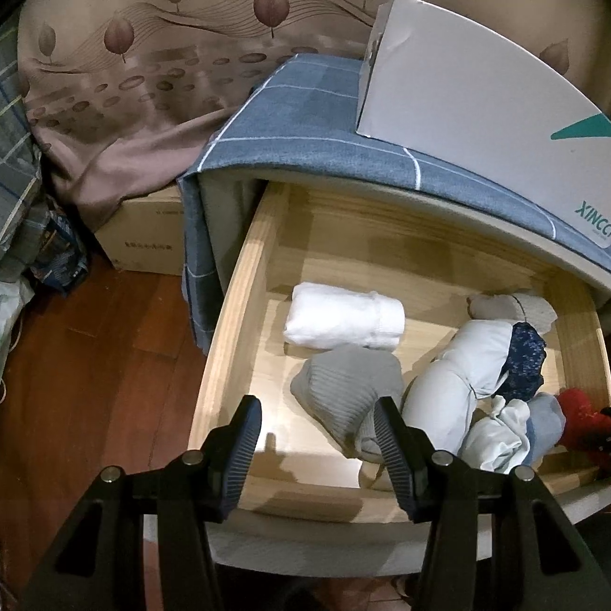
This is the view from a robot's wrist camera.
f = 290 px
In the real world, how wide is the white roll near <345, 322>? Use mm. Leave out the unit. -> 43
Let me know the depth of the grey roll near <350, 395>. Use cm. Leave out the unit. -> 19.2
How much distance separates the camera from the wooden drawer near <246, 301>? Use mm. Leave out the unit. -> 181
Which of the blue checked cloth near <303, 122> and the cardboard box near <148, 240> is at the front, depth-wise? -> blue checked cloth
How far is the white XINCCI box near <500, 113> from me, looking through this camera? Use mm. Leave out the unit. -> 125
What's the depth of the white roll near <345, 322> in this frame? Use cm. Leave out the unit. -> 21.4
